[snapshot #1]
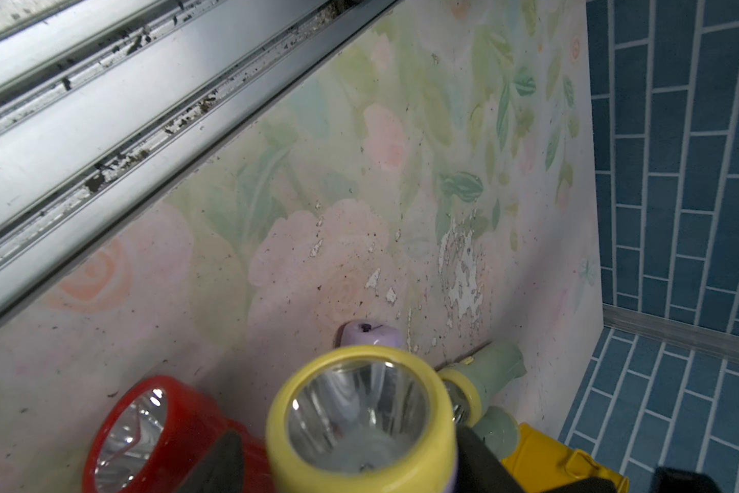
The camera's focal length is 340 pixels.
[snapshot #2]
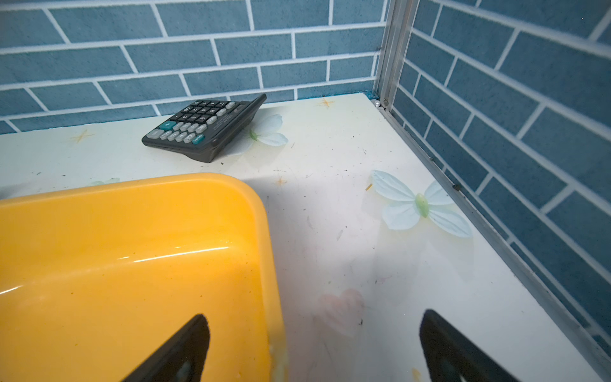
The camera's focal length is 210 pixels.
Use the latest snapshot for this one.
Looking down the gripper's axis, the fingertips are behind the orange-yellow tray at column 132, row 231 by 8.0 centimeters.
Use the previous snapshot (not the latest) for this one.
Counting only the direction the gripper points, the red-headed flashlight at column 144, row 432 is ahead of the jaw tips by 2.4 centimeters.
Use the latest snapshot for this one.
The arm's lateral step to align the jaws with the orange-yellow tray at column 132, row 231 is 14.4 centimeters left.
